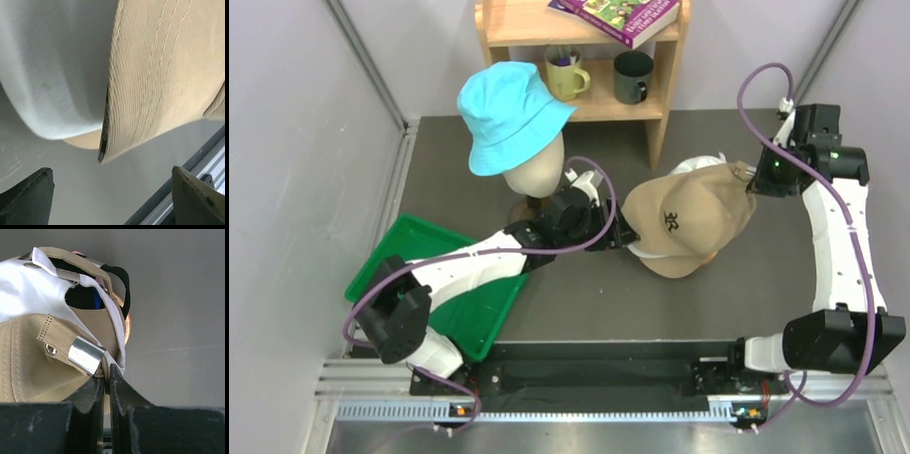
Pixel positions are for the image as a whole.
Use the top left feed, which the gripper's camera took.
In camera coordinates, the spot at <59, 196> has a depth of 31.1 centimetres.
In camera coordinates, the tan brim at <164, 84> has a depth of 13.4 centimetres.
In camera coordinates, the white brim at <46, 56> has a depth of 16.8 centimetres.
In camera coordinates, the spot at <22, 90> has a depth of 17.5 centimetres.
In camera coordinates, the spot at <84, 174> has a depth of 33.6 centimetres.
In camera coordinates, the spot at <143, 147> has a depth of 41.1 centimetres.
